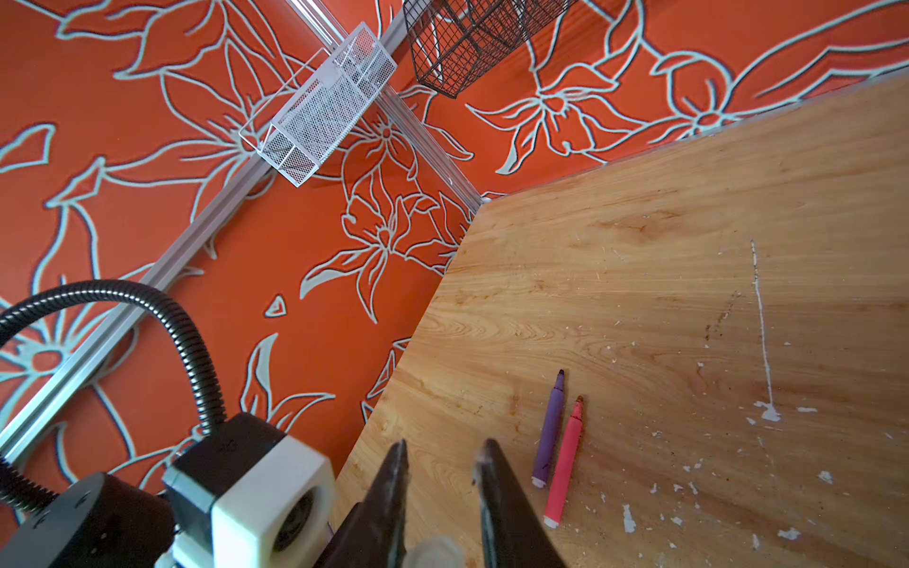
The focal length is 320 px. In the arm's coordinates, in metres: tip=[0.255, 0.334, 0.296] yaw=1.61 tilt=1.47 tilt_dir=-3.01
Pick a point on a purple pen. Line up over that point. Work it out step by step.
Purple pen: pixel (556, 399)
Spot straight below the gripper: below the picture
Gap right in the picture ≈ -0.060 m
Gap up in the picture ≈ 0.177 m
Picture right, in the arm's axes = (cos(yaw), sin(yaw)) = (cos(1.61), sin(1.61)) = (-0.039, 0.999)
Picture up, in the arm's axes = (-sin(yaw), cos(yaw)) = (-0.999, -0.039)
Move = gap right × picture right + gap up × picture up = -0.060 × (-0.039, 0.999) + 0.177 × (-0.999, -0.039) = (-0.174, -0.067) m
Goal = tip + move = (0.255, 0.334) + (-0.174, -0.067) = (0.081, 0.267) m
Length of the move = √((-0.174)² + (-0.067)²) = 0.186 m
Lined up before the move (within 0.02 m)? 0.186 ≥ 0.02, so no
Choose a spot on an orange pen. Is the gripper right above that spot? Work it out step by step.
Orange pen: pixel (573, 430)
Spot straight below the gripper: below the picture
Gap right in the picture ≈ -0.055 m
Gap up in the picture ≈ 0.139 m
Picture right, in the arm's axes = (cos(yaw), sin(yaw)) = (cos(1.61), sin(1.61)) = (-0.039, 0.999)
Picture up, in the arm's axes = (-sin(yaw), cos(yaw)) = (-0.999, -0.039)
Move = gap right × picture right + gap up × picture up = -0.055 × (-0.039, 0.999) + 0.139 × (-0.999, -0.039) = (-0.137, -0.060) m
Goal = tip + move = (0.255, 0.334) + (-0.137, -0.060) = (0.118, 0.274) m
Length of the move = √((-0.137)² + (-0.060)²) = 0.150 m
Lined up (within 0.02 m)? 0.150 ≥ 0.02, so no
